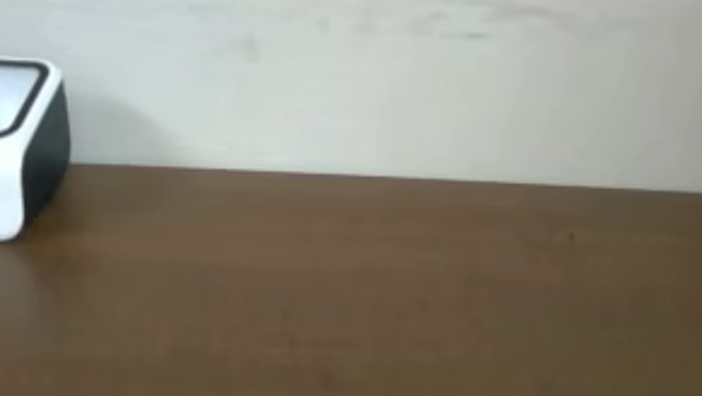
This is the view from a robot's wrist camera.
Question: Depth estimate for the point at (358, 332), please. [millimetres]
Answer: The point at (358, 332) sits about 433 millimetres away.

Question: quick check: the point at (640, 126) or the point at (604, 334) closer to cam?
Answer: The closer one is the point at (604, 334).

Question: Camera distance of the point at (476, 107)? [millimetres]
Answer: It's 621 millimetres away.

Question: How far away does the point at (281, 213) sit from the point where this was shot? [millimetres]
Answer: The camera is 566 millimetres from the point at (281, 213).

